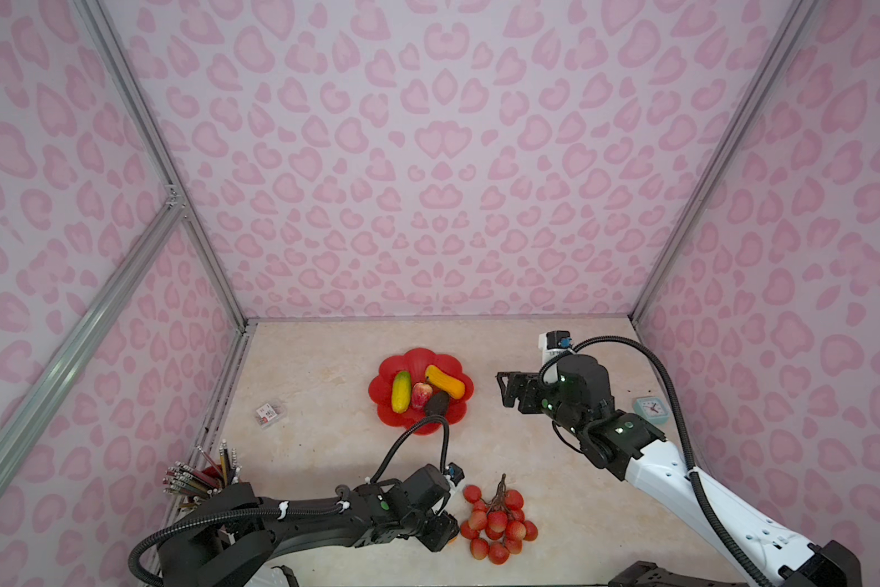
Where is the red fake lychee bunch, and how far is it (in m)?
(497, 527), 0.796 m
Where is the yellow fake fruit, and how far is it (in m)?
(456, 388), 1.021 m
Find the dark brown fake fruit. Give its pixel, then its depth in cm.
(437, 404), 99.2 cm
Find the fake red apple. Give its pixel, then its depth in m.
(420, 392), 1.016 m
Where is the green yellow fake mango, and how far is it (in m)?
(400, 388), 1.018 m
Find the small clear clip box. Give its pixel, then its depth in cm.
(265, 415), 99.5 cm
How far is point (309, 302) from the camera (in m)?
1.227
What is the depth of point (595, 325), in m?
1.220
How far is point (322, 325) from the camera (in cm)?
123.1
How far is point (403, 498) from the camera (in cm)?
65.8
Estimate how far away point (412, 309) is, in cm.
125.0
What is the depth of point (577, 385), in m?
0.589
